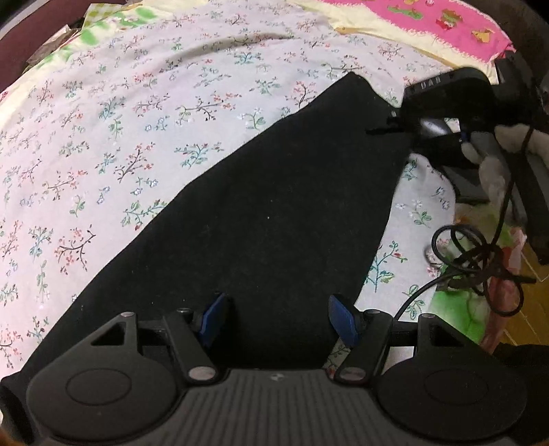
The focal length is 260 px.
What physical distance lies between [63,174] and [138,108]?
0.134 metres

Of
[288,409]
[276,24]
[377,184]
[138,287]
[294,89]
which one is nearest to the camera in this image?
[288,409]

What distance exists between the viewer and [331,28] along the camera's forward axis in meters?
0.385

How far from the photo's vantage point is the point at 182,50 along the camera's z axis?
33.6 cm

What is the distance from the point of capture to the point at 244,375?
5.8 cm

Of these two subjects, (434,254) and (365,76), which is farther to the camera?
(365,76)

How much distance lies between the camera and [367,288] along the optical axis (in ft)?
0.587

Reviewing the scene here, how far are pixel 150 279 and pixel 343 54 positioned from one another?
0.425 metres

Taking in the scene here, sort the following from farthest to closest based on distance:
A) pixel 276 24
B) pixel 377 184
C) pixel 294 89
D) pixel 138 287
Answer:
pixel 276 24, pixel 294 89, pixel 377 184, pixel 138 287

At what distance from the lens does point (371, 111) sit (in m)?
0.258

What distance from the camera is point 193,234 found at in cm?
18.1

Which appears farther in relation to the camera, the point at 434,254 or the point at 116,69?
the point at 116,69

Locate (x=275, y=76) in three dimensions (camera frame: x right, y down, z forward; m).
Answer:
(-0.002, -0.216, 0.295)

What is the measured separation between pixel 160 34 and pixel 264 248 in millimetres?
501

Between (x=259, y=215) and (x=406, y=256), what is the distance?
4.83 inches

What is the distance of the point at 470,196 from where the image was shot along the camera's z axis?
0.204 metres

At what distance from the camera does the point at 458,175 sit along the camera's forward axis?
21.2 cm

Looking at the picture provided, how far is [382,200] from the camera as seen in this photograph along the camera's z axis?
20.8 cm

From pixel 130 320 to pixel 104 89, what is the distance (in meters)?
0.420

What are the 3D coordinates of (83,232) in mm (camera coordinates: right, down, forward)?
(-193, -6, 201)

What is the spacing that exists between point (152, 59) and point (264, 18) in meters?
0.252

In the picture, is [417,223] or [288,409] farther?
[417,223]

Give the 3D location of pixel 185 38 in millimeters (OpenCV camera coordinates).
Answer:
(-172, -375, 348)
